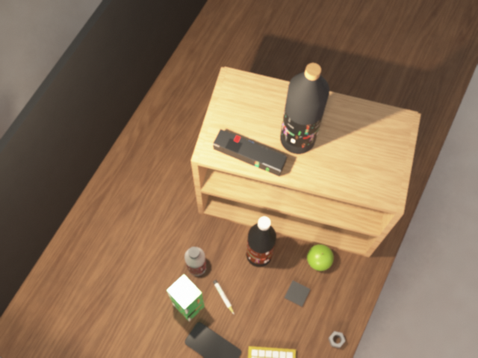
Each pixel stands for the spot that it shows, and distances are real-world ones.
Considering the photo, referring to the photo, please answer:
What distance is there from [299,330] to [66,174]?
783mm

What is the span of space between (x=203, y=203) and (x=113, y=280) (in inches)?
13.34

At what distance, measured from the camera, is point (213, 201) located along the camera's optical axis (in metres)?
1.848

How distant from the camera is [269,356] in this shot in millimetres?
1677

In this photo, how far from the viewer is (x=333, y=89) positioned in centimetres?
201.8

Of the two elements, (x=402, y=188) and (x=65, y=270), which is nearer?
(x=402, y=188)

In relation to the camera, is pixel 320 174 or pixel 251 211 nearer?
pixel 320 174

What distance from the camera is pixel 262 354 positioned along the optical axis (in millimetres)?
1679

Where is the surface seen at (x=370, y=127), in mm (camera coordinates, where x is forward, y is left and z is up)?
(1530, -328, 129)

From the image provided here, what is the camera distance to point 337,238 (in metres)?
1.809

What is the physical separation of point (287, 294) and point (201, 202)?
1.179ft

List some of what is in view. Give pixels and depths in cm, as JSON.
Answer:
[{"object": "phone", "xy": [210, 343], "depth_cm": 169.7}, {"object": "nut", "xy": [340, 336], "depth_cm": 170.3}]

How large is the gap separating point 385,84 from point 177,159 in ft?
2.381

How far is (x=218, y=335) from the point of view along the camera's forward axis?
1.705 m

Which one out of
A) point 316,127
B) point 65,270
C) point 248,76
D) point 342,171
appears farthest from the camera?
point 65,270

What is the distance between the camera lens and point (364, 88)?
2.021 m

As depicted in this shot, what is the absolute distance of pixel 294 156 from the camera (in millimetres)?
1498

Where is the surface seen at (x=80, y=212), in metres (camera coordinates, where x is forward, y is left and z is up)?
(1.846, 0.476, -0.100)
